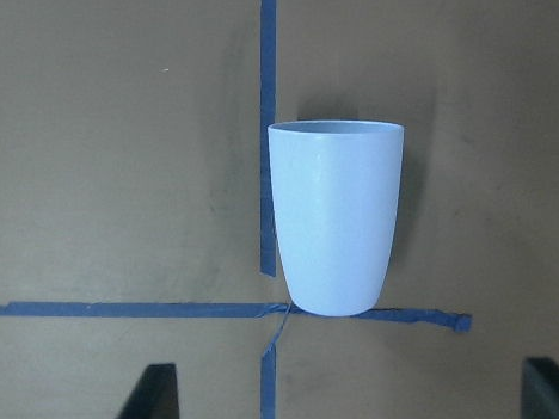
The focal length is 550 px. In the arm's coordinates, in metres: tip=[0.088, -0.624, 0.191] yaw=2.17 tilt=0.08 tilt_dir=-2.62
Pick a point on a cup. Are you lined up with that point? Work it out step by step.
Cup: pixel (335, 170)
Where the gripper would land: (327, 270)
Error right in the picture: about 0.005 m
Error up in the picture: about 0.055 m
Picture right, in the arm's axes = (cos(yaw), sin(yaw)) = (cos(2.17), sin(2.17)) = (-0.564, 0.826)
Picture up, in the arm's axes = (-sin(yaw), cos(yaw)) = (-0.826, -0.564)
Move = error right * picture right + error up * picture up = 0.005 * (-0.564, 0.826) + 0.055 * (-0.826, -0.564) = (-0.048, -0.027) m
Goal = tip + move = (0.088, -0.624) + (-0.048, -0.027) = (0.040, -0.651) m
Length of the move = sqrt((-0.048)^2 + (-0.027)^2) = 0.055 m
Lined up (within 0.02 m)? 0.055 >= 0.02, so no
